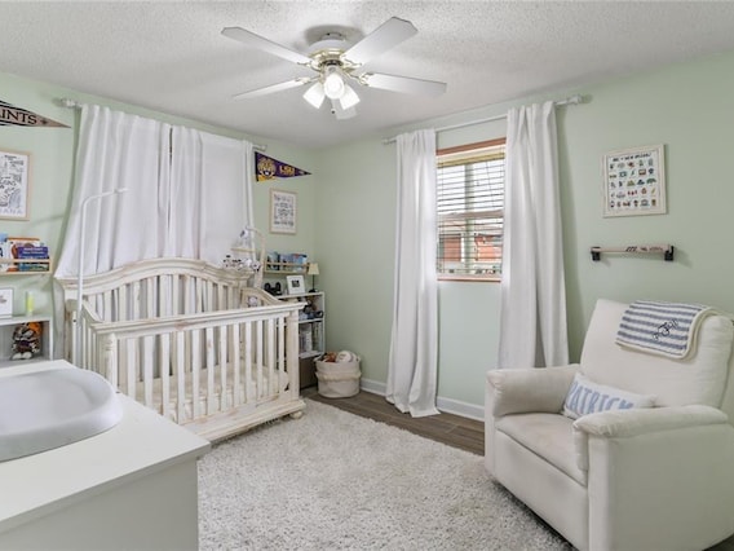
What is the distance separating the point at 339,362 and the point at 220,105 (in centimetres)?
221

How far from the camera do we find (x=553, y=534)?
5.87ft

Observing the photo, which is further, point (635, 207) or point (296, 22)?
point (635, 207)

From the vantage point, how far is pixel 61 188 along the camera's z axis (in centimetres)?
260

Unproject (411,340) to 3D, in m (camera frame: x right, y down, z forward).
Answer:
(0.36, 0.52, 3.33)

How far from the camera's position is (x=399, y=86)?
2.11m

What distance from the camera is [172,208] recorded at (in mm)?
3046

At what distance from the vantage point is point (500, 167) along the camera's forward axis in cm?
306

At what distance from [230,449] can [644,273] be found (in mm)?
2697

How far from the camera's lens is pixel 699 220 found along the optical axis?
2291 mm

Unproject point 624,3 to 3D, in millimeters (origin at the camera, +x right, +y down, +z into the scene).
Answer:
(1104, -1166, 1793)

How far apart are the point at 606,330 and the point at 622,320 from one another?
0.10 meters

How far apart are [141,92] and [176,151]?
481mm

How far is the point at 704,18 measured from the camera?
190 centimetres

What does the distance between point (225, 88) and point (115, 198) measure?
105cm

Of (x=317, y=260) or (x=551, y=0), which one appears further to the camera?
(x=317, y=260)

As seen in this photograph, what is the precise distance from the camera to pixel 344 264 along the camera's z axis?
396cm

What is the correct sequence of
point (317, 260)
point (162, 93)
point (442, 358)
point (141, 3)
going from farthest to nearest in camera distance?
point (317, 260) > point (442, 358) > point (162, 93) > point (141, 3)

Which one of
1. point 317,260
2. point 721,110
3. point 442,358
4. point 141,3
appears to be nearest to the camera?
point 141,3

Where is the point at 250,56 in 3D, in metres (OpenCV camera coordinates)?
(-0.63, -1.17, 2.20)

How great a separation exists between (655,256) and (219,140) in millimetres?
3151

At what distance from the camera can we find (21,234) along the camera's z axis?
2.44 m

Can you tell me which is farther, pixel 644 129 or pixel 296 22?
pixel 644 129
